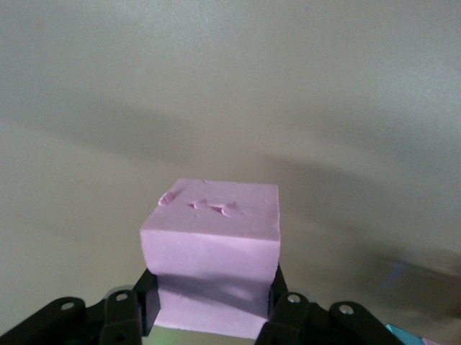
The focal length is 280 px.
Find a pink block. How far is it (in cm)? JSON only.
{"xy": [210, 236], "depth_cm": 11.8}
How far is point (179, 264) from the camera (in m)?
0.127
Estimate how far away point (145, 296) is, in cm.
12.2
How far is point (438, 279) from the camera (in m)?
0.380
